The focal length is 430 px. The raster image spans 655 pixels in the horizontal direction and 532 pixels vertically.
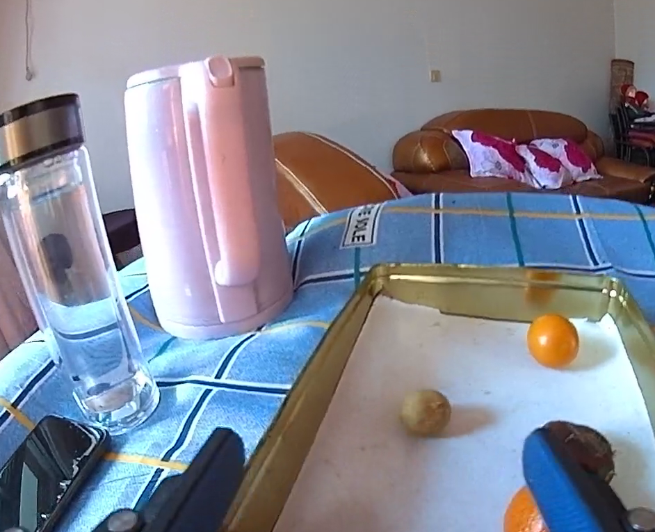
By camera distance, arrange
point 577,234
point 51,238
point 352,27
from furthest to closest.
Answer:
point 352,27 → point 577,234 → point 51,238

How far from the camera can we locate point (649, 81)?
3.084 metres

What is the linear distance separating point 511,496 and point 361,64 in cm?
269.0

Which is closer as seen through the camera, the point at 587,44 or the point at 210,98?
the point at 210,98

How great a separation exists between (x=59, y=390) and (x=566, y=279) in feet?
1.306

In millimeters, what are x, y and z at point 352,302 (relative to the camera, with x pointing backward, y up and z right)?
(-276, -24, 16)

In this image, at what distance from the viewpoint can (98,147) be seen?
1992 millimetres

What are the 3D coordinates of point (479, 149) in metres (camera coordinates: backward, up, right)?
(-2.333, 0.710, 0.870)

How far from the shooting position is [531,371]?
24.7 cm

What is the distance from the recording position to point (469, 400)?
0.761 ft

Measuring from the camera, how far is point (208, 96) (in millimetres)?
239

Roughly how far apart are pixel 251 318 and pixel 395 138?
2.582 metres

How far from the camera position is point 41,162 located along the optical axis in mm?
196

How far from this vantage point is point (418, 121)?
2750 mm

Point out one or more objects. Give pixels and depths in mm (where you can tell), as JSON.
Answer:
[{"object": "pale round fruit", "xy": [425, 413], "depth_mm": 207}, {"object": "dark brown fruit", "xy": [585, 448], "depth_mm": 149}, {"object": "black phone", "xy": [25, 493]}, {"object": "pink kettle", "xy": [210, 201]}, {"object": "gold-rimmed tray", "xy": [325, 347], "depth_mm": 233}, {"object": "glass bottle", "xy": [67, 270]}]

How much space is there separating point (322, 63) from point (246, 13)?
0.563 m

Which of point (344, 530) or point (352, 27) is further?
point (352, 27)

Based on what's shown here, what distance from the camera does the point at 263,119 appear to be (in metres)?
0.342
